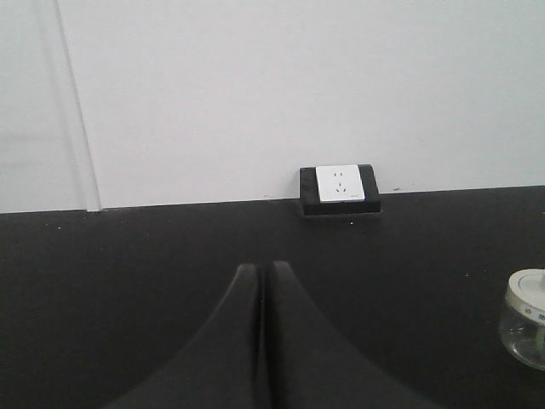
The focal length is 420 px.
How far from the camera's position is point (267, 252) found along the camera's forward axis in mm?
677

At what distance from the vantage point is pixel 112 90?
78.4 cm

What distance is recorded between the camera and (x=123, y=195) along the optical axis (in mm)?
867

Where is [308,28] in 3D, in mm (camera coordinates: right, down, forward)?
(76, -283, 756)

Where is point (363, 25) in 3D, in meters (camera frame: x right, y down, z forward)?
(0.174, -0.288, 0.757)

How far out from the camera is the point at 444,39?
2.527 feet

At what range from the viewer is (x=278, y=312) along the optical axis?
8.8cm

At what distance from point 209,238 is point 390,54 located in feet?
1.549

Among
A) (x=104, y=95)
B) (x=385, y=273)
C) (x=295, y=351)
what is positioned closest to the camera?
(x=295, y=351)

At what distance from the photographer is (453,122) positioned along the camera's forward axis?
832 mm

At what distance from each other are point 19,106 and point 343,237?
2.128ft

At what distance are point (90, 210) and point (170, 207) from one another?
166 millimetres

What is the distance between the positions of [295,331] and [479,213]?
2.609 feet

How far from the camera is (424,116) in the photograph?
826 mm

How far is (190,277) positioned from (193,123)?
0.326 meters

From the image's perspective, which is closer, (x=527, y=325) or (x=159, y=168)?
(x=527, y=325)

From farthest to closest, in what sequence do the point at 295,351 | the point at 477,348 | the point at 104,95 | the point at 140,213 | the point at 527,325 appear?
the point at 140,213 > the point at 104,95 > the point at 477,348 > the point at 527,325 > the point at 295,351

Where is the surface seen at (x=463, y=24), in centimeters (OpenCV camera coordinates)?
(35.5, -29.1, 76.0)

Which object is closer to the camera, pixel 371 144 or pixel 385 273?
pixel 385 273

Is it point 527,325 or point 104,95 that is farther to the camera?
point 104,95

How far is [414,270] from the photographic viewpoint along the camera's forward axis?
61.4 cm

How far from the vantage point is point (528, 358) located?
0.429 metres

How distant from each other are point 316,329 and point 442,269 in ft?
1.947
